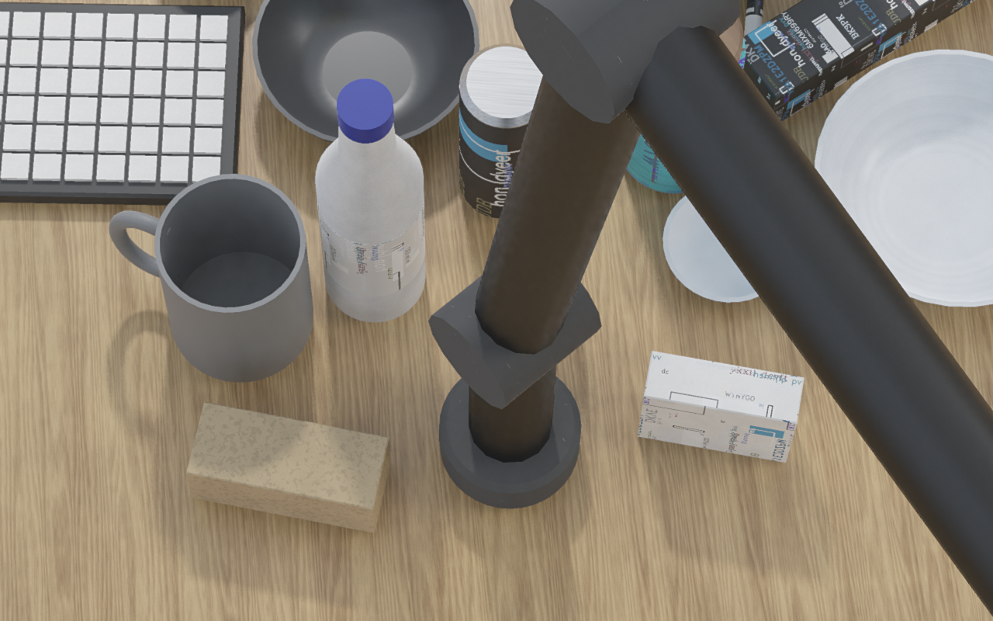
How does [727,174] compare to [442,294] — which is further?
[442,294]

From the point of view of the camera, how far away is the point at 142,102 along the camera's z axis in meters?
1.904

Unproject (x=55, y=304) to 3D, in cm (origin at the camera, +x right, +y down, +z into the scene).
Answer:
(-26.1, -0.3, 187.1)

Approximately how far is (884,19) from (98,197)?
48.3 cm

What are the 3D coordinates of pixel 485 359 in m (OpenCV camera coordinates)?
(-0.006, 0.025, 1.632)

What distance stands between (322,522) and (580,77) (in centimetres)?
62.9

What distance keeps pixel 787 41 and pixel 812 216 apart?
0.681 metres

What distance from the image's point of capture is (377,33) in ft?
6.359

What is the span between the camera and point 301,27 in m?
1.929

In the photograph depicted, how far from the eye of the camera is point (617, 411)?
1.850 metres

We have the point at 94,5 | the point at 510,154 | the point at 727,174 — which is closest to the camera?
the point at 727,174

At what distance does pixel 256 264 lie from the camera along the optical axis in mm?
1879

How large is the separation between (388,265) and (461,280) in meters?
0.096

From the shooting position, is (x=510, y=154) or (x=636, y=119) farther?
(x=510, y=154)

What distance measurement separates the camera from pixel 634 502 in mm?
1829

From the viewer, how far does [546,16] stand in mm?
1229

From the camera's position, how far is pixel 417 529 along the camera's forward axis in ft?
5.974
